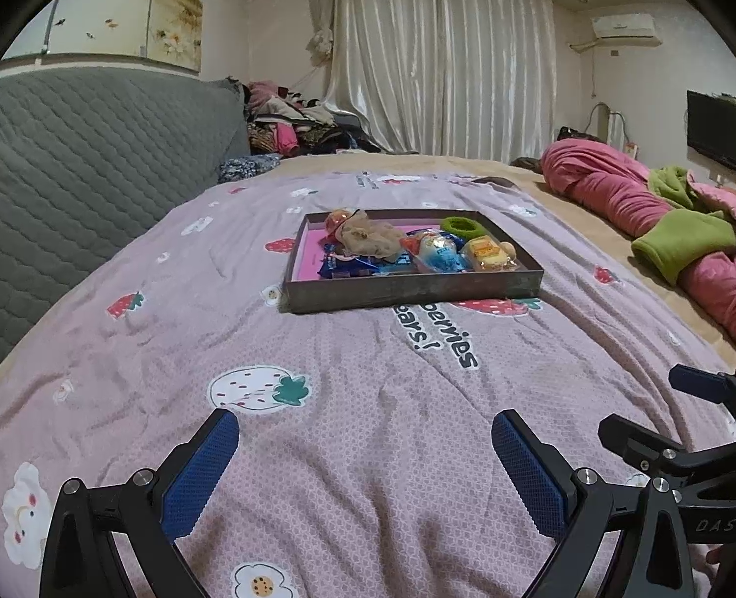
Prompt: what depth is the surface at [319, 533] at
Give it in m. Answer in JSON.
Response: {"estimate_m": 0.121}

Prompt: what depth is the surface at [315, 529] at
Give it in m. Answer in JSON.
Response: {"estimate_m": 0.123}

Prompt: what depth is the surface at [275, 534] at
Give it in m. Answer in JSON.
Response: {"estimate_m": 0.119}

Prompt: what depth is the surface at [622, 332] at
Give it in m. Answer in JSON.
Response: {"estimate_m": 0.246}

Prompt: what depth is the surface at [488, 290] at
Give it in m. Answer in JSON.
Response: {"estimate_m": 0.330}

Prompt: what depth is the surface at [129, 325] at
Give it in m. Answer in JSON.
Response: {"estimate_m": 0.269}

